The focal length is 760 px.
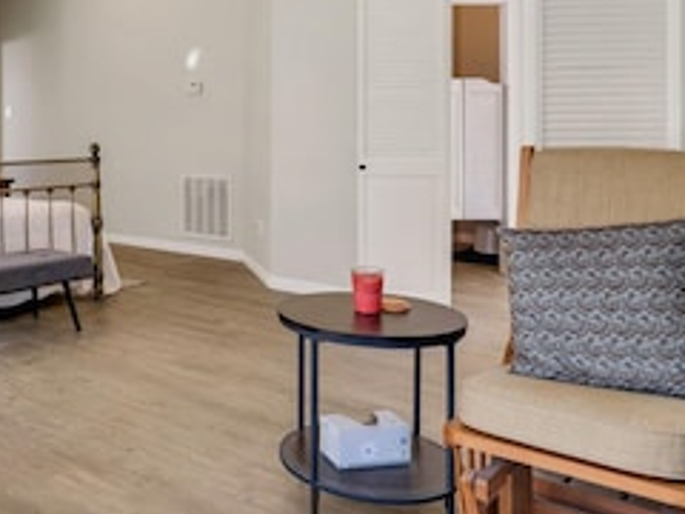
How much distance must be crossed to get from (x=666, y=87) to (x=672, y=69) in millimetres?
55

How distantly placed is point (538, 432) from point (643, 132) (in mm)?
1177

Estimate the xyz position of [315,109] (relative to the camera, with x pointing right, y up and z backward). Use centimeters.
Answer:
(-20, 100, -526)

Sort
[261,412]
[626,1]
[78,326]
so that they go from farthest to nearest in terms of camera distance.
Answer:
[78,326], [261,412], [626,1]

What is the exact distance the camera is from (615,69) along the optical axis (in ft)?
8.89

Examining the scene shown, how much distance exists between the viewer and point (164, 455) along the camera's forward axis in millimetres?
2729

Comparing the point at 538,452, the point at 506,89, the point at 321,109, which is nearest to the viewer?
the point at 538,452

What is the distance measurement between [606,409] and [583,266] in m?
0.37

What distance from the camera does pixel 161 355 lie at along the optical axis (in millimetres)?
3820

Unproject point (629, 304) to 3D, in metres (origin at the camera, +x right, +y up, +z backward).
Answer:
(0.65, -0.09, -2.16)

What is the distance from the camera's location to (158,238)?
6929 mm

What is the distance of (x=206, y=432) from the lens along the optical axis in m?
2.96

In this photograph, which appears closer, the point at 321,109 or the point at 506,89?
the point at 321,109

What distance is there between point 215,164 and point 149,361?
10.2ft

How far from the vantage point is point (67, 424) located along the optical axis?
2.90 meters

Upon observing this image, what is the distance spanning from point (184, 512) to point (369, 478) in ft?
1.81

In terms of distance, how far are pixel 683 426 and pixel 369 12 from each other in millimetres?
3271

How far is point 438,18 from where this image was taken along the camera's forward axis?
4.59 metres

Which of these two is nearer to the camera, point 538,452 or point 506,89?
point 538,452

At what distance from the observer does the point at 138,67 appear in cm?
681

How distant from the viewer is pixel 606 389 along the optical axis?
215cm

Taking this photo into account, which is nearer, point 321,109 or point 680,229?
point 680,229

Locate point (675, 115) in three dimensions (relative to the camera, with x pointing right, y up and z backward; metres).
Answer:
(0.98, 0.46, -2.73)
